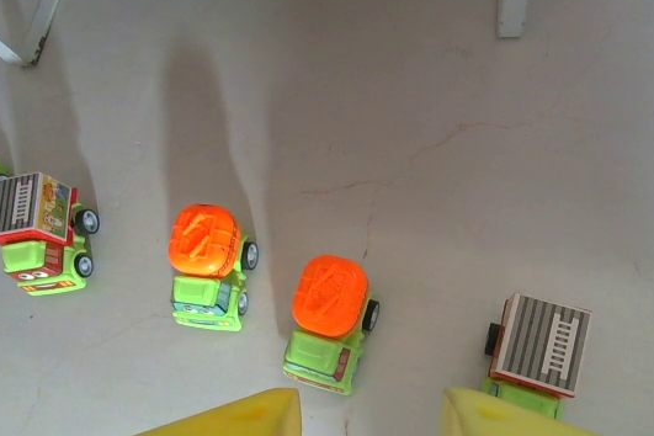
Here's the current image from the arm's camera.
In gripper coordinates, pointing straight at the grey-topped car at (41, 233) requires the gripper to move down.
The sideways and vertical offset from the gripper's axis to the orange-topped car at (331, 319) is 1.4 centimetres to the left and 3.3 centimetres down.
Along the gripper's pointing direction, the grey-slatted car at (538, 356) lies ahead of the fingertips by 5.5 centimetres.
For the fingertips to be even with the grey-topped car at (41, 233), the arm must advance 12.0 centimetres.
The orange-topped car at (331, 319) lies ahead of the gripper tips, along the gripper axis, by 7.5 centimetres.
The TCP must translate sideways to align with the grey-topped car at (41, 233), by 14.5 centimetres to the left.
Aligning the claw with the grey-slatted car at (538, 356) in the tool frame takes 5.5 centimetres to the right and 3.3 centimetres down.
